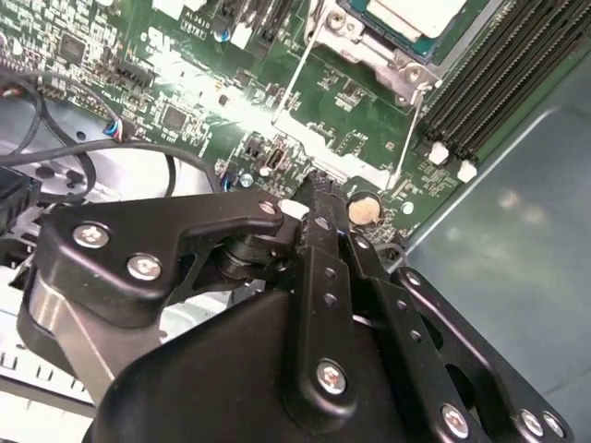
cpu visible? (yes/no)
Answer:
Yes
